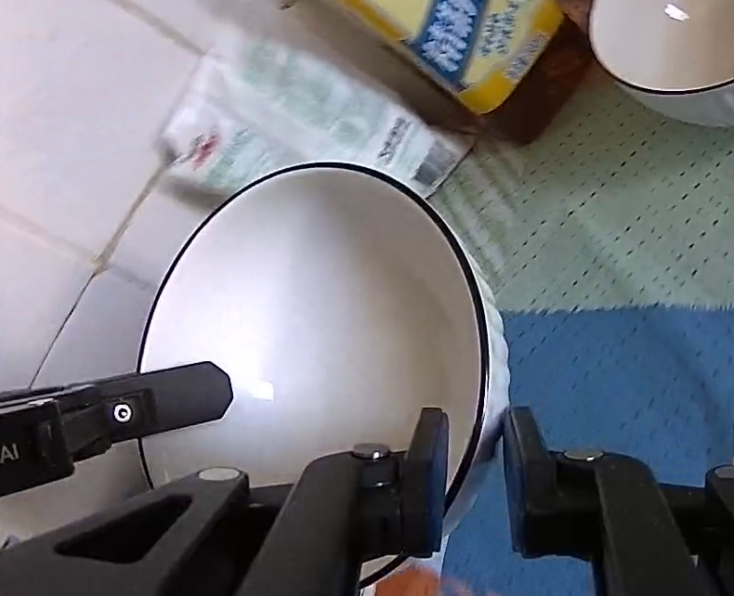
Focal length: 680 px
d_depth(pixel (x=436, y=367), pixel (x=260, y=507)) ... 8.1 cm
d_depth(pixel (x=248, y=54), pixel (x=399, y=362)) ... 16.5 cm
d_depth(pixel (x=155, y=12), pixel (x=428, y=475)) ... 23.4 cm
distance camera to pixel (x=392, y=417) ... 18.3 cm
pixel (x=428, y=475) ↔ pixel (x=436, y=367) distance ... 7.3 cm
